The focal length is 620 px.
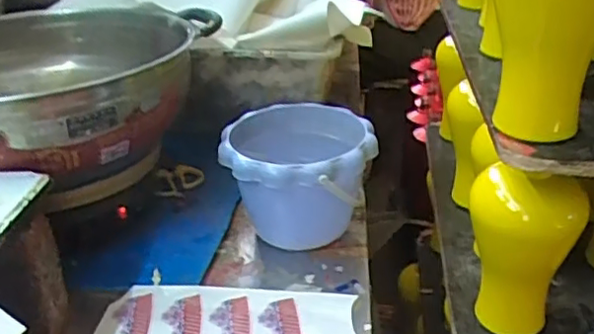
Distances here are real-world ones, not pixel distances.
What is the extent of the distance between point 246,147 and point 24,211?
263 mm

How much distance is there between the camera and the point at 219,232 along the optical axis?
672 mm

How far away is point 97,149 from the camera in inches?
22.03

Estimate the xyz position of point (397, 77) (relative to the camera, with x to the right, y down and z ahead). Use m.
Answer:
(0.427, -0.381, 2.643)

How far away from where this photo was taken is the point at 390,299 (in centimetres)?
122.5

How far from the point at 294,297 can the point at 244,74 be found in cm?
34.2

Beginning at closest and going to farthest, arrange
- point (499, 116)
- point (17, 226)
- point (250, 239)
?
point (17, 226) < point (499, 116) < point (250, 239)

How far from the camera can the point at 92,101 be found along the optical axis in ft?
1.91

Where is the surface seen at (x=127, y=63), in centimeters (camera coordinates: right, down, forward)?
(-20.4, -12.4, 74.6)

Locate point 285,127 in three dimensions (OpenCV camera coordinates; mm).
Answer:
(-13, -44, 699)

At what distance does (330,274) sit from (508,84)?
245mm

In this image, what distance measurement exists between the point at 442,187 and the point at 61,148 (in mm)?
583

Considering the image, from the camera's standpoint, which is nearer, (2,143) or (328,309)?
(2,143)

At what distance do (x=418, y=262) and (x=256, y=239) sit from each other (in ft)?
2.24

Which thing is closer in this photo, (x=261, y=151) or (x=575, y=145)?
(x=575, y=145)

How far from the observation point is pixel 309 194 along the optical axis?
0.59 metres

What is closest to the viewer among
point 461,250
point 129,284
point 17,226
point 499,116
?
point 17,226

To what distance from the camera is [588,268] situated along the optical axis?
0.71 m

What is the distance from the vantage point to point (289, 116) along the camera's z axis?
27.52 inches

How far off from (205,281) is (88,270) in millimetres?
119

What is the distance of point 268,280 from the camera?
24.36 inches

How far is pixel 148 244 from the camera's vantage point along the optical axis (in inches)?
25.58
